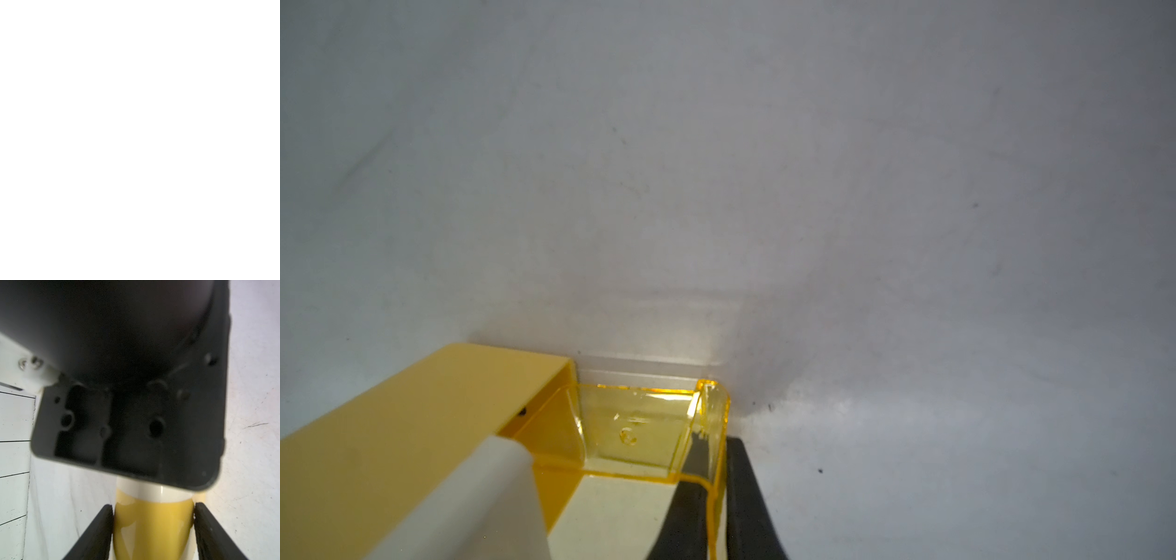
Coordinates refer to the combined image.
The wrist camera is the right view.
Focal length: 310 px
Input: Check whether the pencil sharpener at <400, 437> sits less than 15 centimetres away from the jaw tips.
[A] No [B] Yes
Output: B
